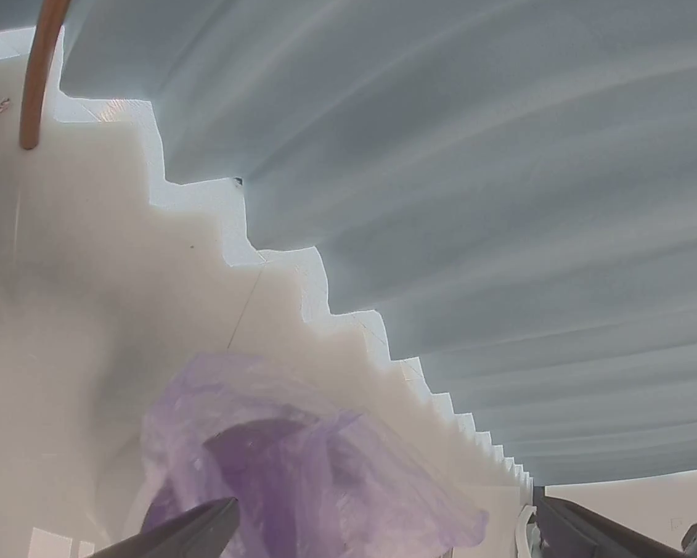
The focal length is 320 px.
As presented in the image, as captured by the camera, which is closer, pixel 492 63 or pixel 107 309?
pixel 492 63

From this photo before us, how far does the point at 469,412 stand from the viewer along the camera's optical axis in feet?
3.127

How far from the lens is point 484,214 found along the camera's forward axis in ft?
1.425

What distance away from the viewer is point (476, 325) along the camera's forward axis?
0.598 m

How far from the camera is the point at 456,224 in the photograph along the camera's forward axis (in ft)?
1.504

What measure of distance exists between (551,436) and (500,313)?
31.04 inches

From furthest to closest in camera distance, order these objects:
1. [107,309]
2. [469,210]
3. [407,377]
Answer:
[407,377] → [469,210] → [107,309]

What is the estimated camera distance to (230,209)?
554 millimetres

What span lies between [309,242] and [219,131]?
0.787ft

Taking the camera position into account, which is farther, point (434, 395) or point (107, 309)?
point (434, 395)

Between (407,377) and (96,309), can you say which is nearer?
(96,309)

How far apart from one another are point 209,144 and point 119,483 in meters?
0.436

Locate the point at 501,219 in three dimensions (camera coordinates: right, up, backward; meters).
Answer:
(0.209, 0.090, -0.418)

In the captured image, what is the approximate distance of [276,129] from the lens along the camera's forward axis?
0.433 m

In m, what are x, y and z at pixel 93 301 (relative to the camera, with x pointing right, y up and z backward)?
(-0.313, -0.013, -0.337)

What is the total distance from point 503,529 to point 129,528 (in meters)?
1.585

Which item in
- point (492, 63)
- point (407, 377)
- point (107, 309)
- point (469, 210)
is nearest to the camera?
point (492, 63)

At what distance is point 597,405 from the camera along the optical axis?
2.341ft

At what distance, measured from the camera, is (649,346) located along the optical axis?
0.487 m

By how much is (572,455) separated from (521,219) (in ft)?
4.265

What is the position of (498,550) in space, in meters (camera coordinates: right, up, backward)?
(0.672, -1.205, -0.995)

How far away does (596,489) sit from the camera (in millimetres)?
1274

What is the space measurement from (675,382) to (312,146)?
97.3 centimetres
